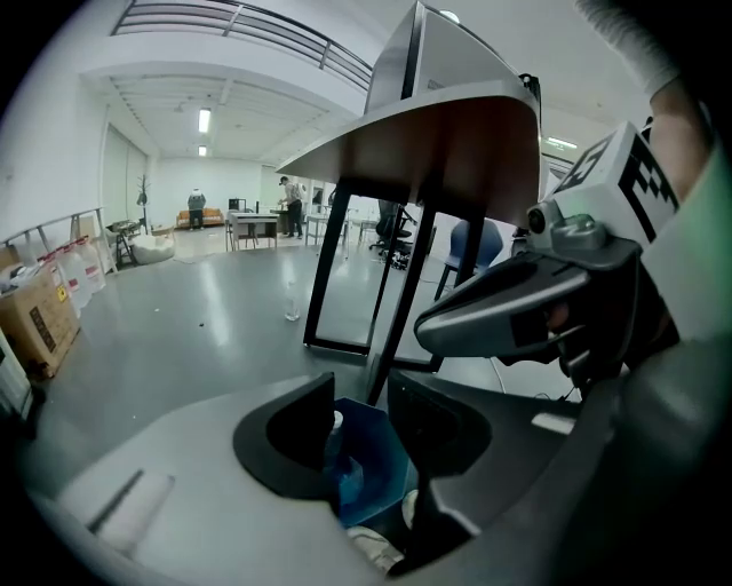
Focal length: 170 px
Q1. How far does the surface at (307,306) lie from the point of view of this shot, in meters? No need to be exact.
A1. 1.16

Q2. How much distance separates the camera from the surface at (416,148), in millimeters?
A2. 194

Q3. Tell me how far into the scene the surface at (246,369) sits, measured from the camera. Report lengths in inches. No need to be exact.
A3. 24

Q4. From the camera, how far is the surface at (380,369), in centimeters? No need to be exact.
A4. 45

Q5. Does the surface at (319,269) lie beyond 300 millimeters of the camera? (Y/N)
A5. Y.

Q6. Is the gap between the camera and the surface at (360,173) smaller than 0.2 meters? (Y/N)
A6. N.

